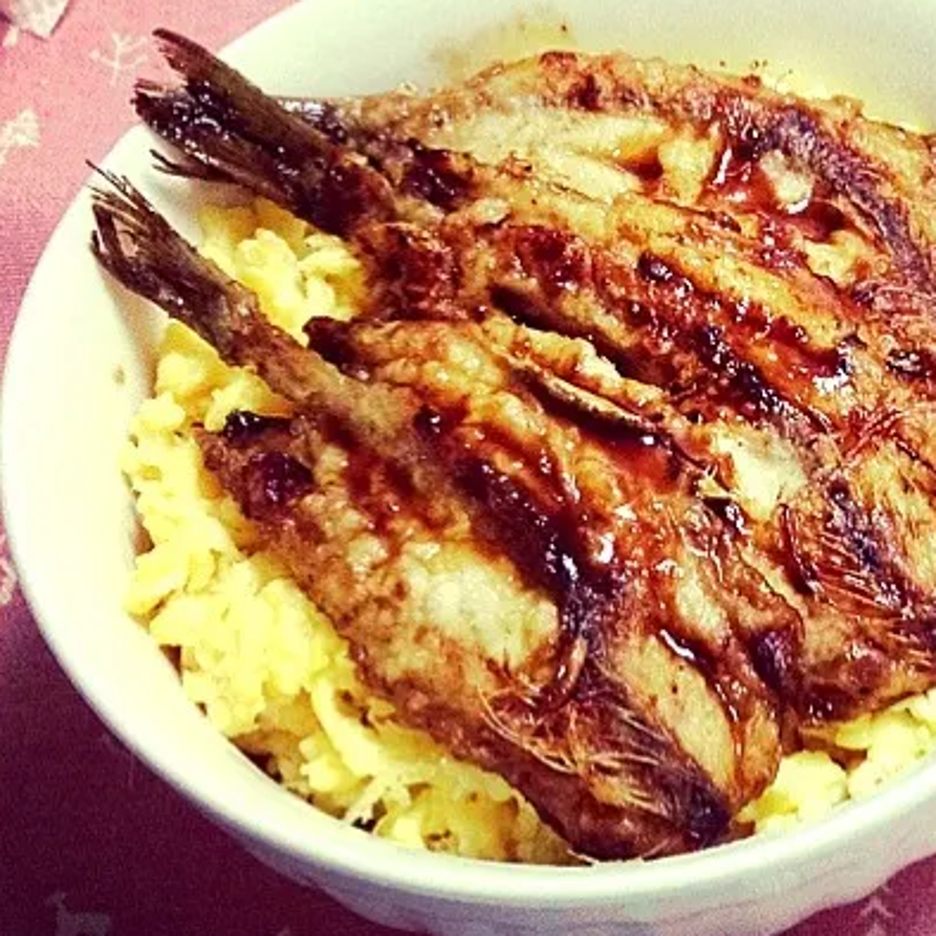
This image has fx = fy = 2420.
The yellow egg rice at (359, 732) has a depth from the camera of 27.3 centimetres.
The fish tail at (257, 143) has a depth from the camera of 30.0 centimetres.
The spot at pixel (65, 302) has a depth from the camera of 28.4 centimetres.
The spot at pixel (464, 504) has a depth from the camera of 27.5 centimetres.
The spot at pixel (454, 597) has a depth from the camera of 27.0 centimetres.
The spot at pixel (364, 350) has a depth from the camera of 29.0 centimetres.
